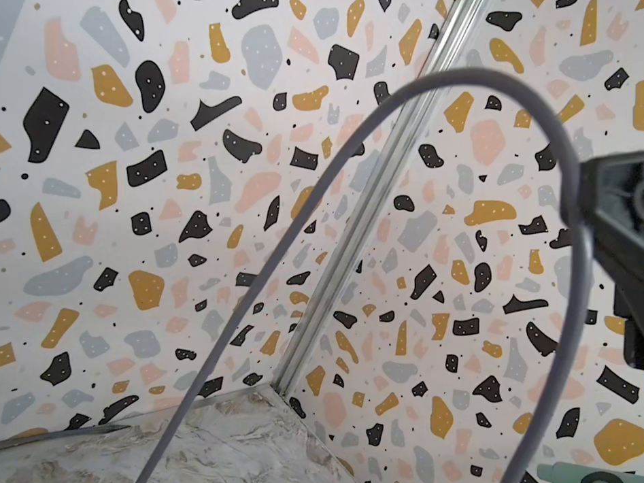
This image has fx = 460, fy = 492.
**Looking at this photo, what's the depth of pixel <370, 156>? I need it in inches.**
29.2 in

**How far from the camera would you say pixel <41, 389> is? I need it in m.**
0.527 m

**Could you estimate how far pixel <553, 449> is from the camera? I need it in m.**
0.607 m

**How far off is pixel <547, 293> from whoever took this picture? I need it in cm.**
63.8 cm

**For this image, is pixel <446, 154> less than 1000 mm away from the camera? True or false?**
true

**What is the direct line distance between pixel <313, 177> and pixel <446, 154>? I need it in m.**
0.222 m

